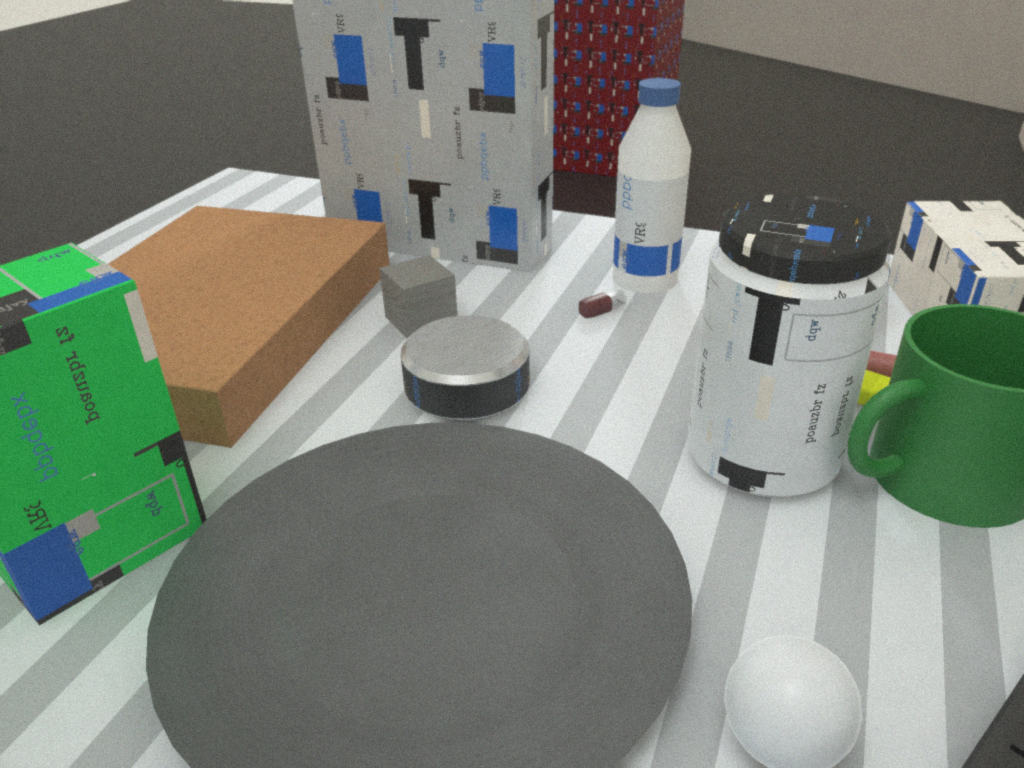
Which object lies further away from the lens, the plate seen at (x=422, y=610) or the plug seen at (x=601, y=303)?
It would be the plug.

camera to the jar seen at (x=785, y=341) distance pls
About 40.9 centimetres from the camera.

What's the z-distance of the mug seen at (x=951, y=418) from the camera?
Roughly 42.2 centimetres.

quick q: point (x=181, y=669) farther from cam than point (x=997, y=134)?
No.

How far off is point (x=6, y=90) from whoever took this picture?
I'd estimate 378.4 centimetres.

